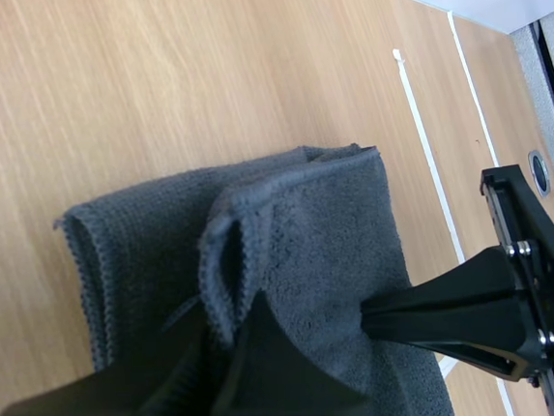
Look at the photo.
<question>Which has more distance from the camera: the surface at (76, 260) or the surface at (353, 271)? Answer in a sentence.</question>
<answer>Comparing the surface at (76, 260) and the surface at (353, 271), the more distant object is the surface at (353, 271).</answer>
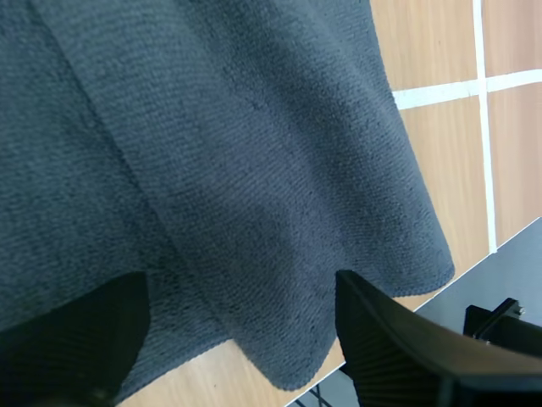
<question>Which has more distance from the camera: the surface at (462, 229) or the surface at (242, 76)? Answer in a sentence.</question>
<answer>Comparing the surface at (462, 229) and the surface at (242, 76), the more distant object is the surface at (462, 229).</answer>
